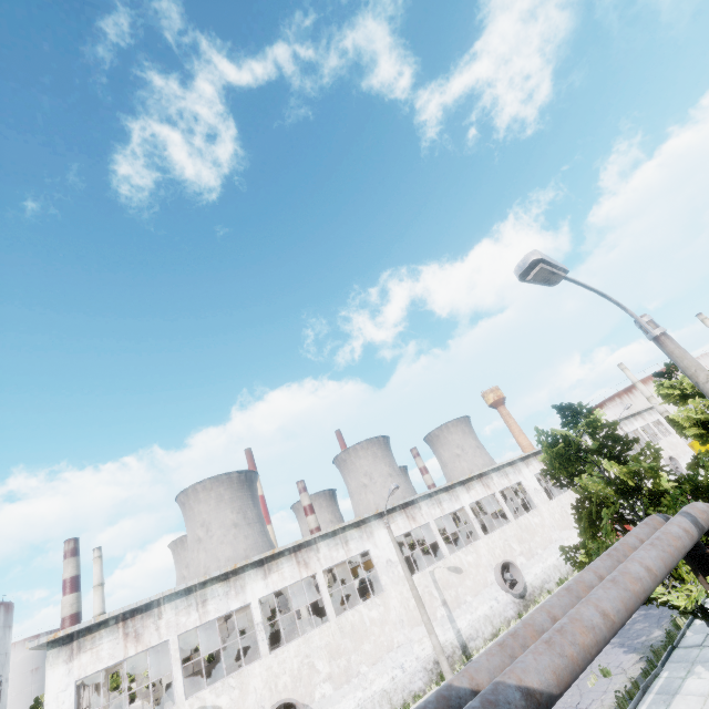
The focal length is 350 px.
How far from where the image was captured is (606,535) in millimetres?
11109

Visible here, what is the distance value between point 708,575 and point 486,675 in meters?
8.24

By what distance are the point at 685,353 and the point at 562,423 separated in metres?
7.71

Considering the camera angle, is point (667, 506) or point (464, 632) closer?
point (667, 506)

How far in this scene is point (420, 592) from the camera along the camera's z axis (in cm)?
2392

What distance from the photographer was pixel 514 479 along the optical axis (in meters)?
33.8

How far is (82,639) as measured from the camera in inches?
648

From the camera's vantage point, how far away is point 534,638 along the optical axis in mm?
6168

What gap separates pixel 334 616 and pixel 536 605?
51.5 ft

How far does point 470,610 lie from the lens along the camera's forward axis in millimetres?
24500

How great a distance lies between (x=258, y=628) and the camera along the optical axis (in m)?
19.3

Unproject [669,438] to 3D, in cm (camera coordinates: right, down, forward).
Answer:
(4545, 1206, 5112)

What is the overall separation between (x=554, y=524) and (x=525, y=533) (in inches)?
159

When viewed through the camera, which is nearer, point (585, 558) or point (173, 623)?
point (585, 558)

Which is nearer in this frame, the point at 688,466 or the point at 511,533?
the point at 688,466

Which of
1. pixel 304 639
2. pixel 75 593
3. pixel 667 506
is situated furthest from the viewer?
pixel 75 593

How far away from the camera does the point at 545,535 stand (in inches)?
1227

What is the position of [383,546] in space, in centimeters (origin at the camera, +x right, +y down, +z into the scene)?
(205, 1344, 2480)

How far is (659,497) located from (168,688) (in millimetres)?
24661

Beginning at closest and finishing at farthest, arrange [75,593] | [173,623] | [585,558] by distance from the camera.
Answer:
[585,558] → [173,623] → [75,593]

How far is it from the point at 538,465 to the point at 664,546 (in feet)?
106

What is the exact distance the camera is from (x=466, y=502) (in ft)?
98.2

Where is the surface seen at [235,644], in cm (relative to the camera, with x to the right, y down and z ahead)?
(-1295, 3151, 3856)
